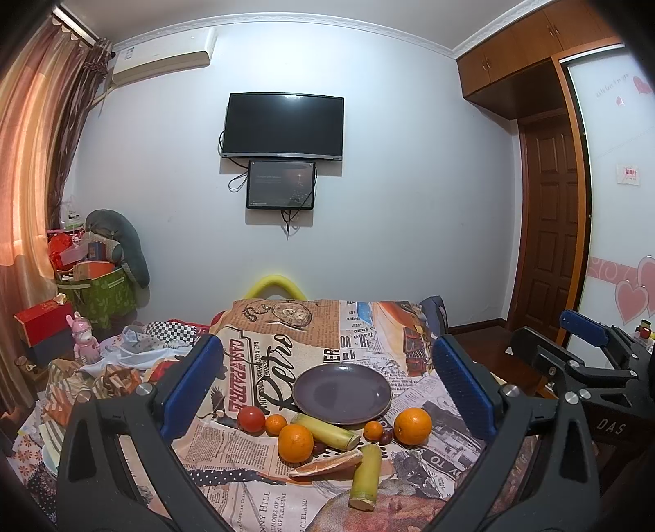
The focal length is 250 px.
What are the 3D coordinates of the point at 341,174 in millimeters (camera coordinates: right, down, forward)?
(87, -564, 1521)

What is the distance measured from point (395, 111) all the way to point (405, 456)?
1868mm

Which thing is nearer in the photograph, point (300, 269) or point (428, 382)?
point (428, 382)

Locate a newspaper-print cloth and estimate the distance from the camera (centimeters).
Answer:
(409, 393), 45.9 centimeters

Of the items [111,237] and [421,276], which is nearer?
[111,237]

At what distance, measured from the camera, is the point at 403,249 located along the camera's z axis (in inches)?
66.71

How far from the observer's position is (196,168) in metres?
1.340

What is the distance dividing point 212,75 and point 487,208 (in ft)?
7.737

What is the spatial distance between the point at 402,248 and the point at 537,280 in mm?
1335

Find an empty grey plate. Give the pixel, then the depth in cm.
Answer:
(341, 393), 45.9 cm

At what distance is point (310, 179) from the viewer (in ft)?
4.648

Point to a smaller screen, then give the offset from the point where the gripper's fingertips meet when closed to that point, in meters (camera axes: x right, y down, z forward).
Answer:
(281, 185), offset (-0.268, -0.485, 1.261)

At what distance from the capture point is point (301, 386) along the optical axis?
464 millimetres

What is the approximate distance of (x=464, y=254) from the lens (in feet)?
5.952

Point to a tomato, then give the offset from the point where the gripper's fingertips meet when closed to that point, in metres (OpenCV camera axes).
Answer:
[250, 417], offset (-0.126, 0.215, 0.210)

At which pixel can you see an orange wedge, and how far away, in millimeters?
(328, 464), 254 millimeters

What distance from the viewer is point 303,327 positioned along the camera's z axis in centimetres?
73.8

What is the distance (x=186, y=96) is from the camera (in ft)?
4.005

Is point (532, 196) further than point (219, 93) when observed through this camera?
Yes

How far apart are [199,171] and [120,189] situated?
2.083ft

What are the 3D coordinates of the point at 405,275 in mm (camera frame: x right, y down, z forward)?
(555, 84, 1735)

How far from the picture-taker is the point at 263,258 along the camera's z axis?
5.002ft

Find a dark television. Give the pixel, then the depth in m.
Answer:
[283,124], 1.327 m
